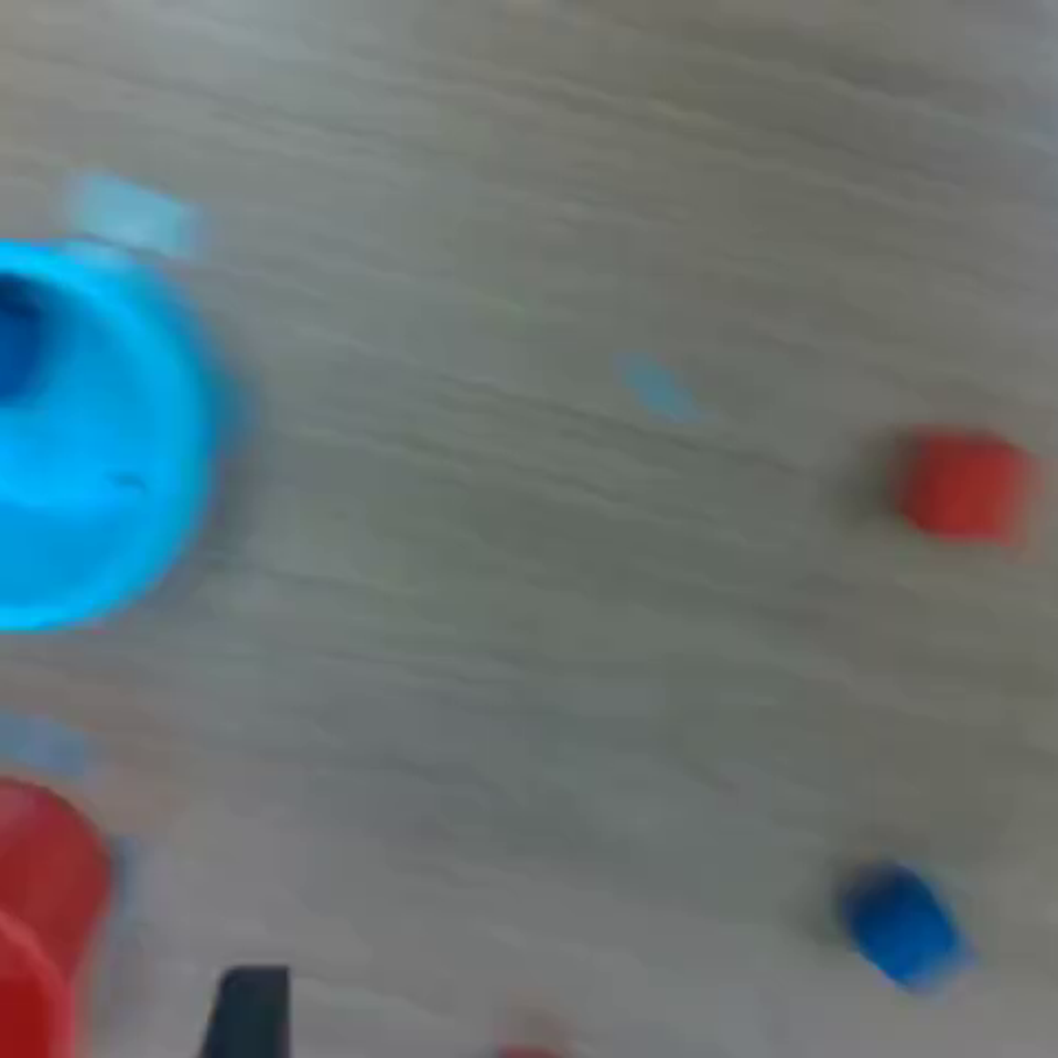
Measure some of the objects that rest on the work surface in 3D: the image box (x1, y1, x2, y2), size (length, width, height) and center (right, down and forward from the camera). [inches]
- red cube: [899, 428, 1034, 544], [1.2, 1.1, 1.0], [4.8, -0.6, 15.9] in

